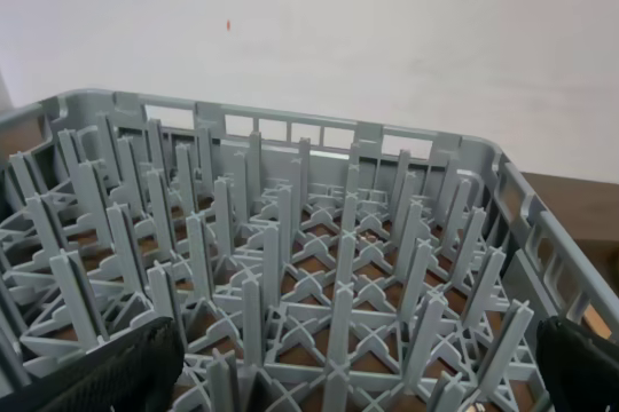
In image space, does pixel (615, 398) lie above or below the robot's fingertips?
Below.
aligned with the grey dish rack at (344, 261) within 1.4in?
No.
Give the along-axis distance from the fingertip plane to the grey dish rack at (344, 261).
About 14.7cm.
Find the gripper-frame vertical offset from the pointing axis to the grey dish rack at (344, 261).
7.8cm down.
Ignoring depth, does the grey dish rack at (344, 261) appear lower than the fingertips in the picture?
No.
